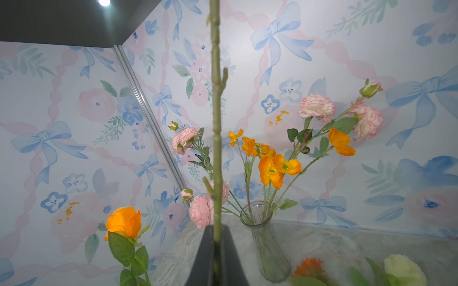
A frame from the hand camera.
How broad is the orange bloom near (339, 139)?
39 millimetres
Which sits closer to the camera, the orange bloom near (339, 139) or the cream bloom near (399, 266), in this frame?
The orange bloom, it seems.
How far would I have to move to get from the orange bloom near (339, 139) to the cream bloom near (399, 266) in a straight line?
Around 345 millimetres.
